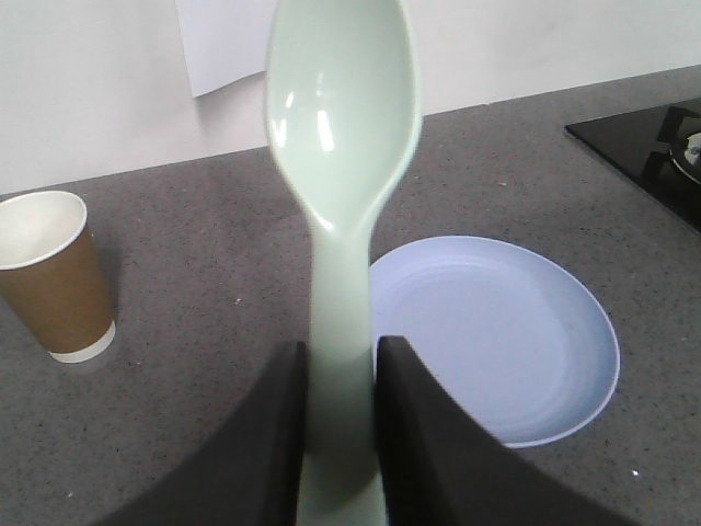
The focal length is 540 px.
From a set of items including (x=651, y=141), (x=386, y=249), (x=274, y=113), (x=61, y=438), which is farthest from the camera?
(x=651, y=141)

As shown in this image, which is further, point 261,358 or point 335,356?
point 261,358

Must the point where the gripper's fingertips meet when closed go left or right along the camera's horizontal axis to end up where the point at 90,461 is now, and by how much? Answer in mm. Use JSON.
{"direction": "left", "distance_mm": 181}

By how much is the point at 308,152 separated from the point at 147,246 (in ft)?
1.608

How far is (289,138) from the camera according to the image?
135mm

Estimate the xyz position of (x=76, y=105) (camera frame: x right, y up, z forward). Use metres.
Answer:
(-0.295, 0.157, 0.617)

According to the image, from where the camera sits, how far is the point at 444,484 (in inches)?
2.64

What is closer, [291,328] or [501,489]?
[501,489]

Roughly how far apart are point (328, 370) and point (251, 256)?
470 millimetres

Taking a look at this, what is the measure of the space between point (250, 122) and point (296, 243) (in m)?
0.210

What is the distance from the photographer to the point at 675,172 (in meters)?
0.657

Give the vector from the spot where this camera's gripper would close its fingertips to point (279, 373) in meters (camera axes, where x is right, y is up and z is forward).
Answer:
(-0.011, 0.007, -0.022)

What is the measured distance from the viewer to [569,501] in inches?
2.55

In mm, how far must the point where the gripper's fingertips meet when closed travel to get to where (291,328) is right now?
377

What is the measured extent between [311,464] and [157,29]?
58.5cm

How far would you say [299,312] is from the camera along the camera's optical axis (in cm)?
50.7

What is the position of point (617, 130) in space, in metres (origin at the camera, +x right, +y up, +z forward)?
(0.374, 0.152, 0.733)

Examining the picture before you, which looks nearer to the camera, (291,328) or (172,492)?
(172,492)

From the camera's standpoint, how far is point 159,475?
1.291 ft

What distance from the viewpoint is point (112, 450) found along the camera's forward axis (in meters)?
0.407

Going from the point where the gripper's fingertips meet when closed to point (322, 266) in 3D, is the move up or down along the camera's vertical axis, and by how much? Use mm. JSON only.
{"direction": "up", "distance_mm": 25}

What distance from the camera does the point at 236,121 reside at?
69.4cm

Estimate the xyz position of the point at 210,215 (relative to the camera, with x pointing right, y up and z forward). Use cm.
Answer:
(-14.5, 3.3, 62.1)

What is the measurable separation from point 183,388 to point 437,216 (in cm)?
32.6

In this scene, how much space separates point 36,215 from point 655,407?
0.511 m

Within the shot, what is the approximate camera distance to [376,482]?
11.4 cm

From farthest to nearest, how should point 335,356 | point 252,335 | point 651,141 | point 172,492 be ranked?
point 651,141 > point 252,335 > point 335,356 > point 172,492
